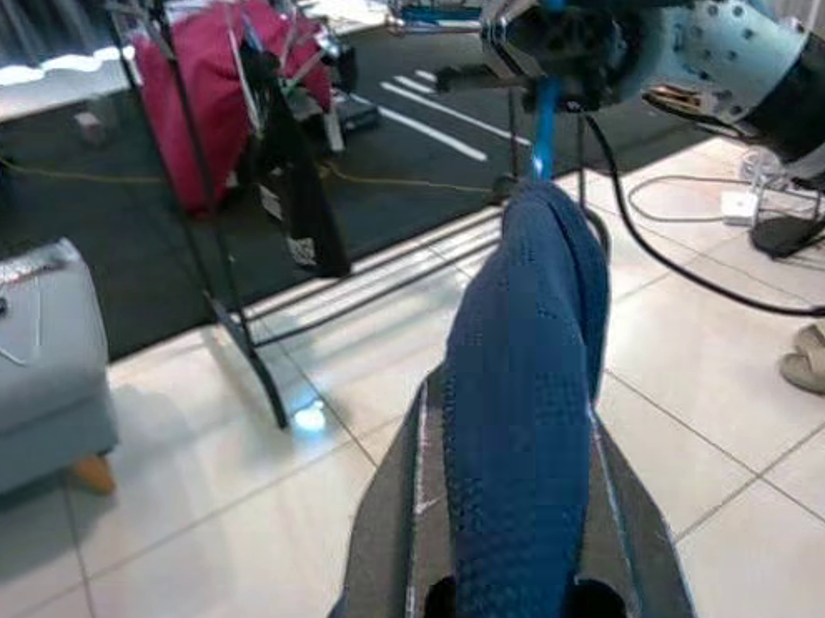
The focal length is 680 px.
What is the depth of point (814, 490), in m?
1.163
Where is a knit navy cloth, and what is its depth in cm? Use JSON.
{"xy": [523, 366], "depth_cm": 8.1}
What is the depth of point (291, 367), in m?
1.574
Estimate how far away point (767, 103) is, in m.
0.346
